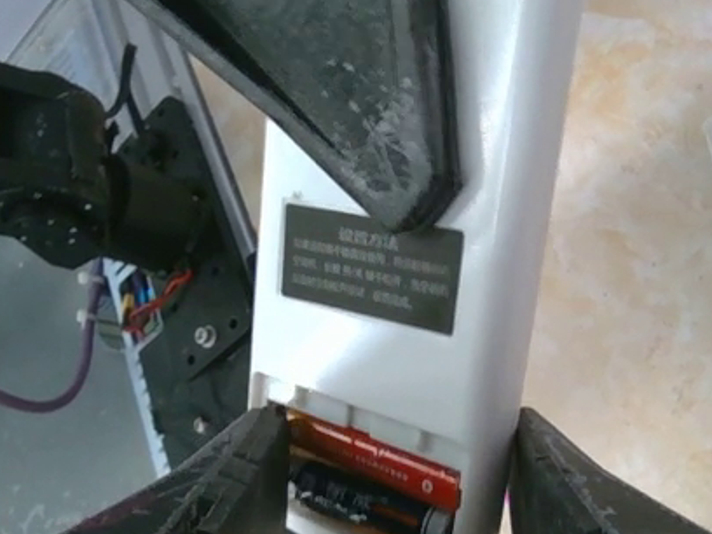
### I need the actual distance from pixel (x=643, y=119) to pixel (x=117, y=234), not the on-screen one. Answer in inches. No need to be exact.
Somewhere around 11 in.

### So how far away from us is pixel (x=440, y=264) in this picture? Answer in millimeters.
Looks like 118 mm.

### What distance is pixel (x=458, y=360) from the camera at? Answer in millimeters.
Close to 119 mm.

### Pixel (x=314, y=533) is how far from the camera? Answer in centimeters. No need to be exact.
14 cm.

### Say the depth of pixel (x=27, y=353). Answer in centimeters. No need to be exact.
It's about 60 cm away.

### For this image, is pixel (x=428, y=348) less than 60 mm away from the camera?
Nope.

